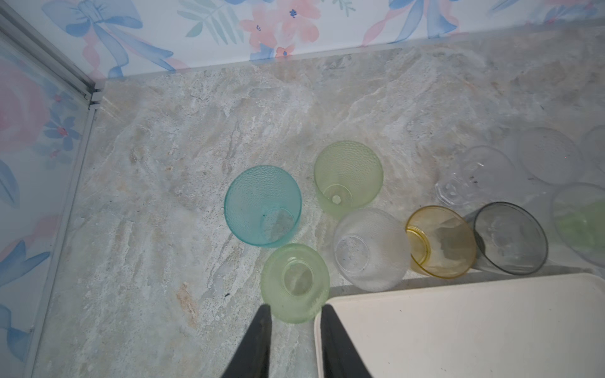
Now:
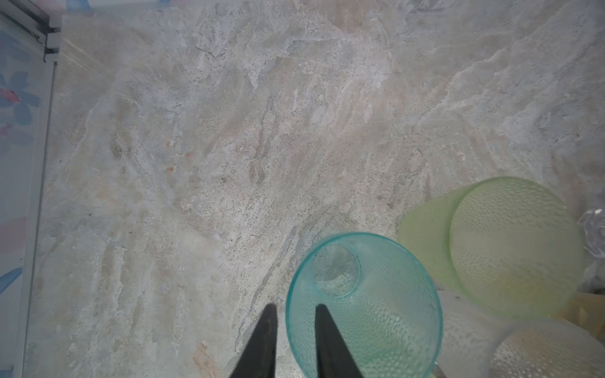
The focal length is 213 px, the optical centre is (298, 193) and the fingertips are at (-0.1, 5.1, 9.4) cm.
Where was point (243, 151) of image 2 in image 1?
[218, 155]
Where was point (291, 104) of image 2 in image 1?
[250, 125]
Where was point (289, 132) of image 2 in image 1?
[248, 141]
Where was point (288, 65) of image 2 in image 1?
[249, 103]
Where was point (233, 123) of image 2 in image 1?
[212, 138]
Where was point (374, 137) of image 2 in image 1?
[304, 141]
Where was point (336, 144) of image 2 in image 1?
[279, 147]
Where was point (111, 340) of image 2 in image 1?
[117, 286]
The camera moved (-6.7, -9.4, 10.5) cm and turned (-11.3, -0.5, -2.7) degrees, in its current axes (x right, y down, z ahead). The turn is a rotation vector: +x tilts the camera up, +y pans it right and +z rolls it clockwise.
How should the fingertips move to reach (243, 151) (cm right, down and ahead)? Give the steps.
In image 1: (218, 155)
Lens distortion: small
With the camera's turn undone = (218, 155) rotated by (11.3, 0.5, 2.7) degrees = (218, 106)
Disparity in y = 106 − 151 = -45 px
Pixels from centre = 106 − 193 = -87 px
Depth = (focal length × move down − pixels from centre × move ahead) ÷ disparity = (213 × (-9.4) − (-87) × 10.5) ÷ (-45) = (-2002.2 − (-913.5)) ÷ (-45) = -1088.7 ÷ (-45) = 24.2 cm
Right of the camera ≈ -6.3 cm
Down from the camera ≈ -4.4 cm
From the fingertips = (right, down, depth) − fingertips = (-6.3, -4.4, 24.2) − (-0.1, 5.1, 9.4) = (-6.2, -9.5, 14.8) cm
If I closed now, would that point be between the fingertips? no
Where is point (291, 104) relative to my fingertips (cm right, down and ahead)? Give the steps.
In image 1: (250, 125)
Lens distortion: small
With the camera's turn undone = (250, 125) rotated by (11.3, 0.5, 2.7) degrees = (252, 73)
Disparity in x = 252 − 291 = -39 px
Pixels from centre = 252 − 298 = -46 px
Depth = (focal length × move right − pixels from centre × move ahead) ÷ disparity = (213 × (-6.7) − (-46) × 10.5) ÷ (-39) = (-1427.1 − (-483)) ÷ (-39) = -944.1 ÷ (-39) = 24.2 cm
Right of the camera ≈ -0.8 cm
Down from the camera ≈ -9.5 cm
From the fingertips = (right, down, depth) − fingertips = (-0.8, -9.5, 24.2) − (-0.1, 5.1, 9.4) = (-0.7, -14.6, 14.8) cm
If I closed now, would that point be between the fingertips? no
